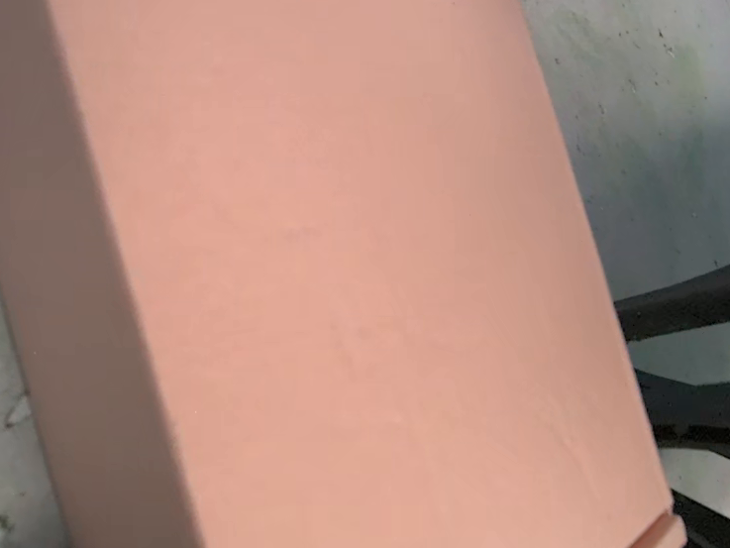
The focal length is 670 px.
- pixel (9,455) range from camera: 94 mm
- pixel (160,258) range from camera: 78 mm
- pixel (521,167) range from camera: 135 mm
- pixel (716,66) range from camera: 389 mm
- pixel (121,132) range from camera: 80 mm
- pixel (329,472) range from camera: 84 mm
